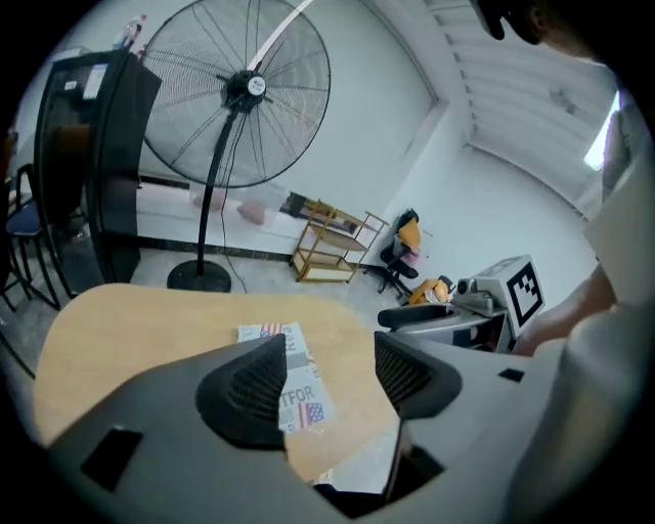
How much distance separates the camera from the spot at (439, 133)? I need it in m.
In this image, the depth of the spot at (439, 133) is roughly 1.20 m.

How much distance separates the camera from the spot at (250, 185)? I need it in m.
In this image, the depth of the spot at (250, 185) is roughly 0.59 m.

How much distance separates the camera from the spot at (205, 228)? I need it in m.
In this image, the depth of the spot at (205, 228) is roughly 0.64 m.

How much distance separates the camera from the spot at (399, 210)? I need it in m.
In this image, the depth of the spot at (399, 210) is roughly 1.77 m.

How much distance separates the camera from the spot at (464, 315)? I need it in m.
In this image, the depth of the spot at (464, 315) is roughly 0.13 m.

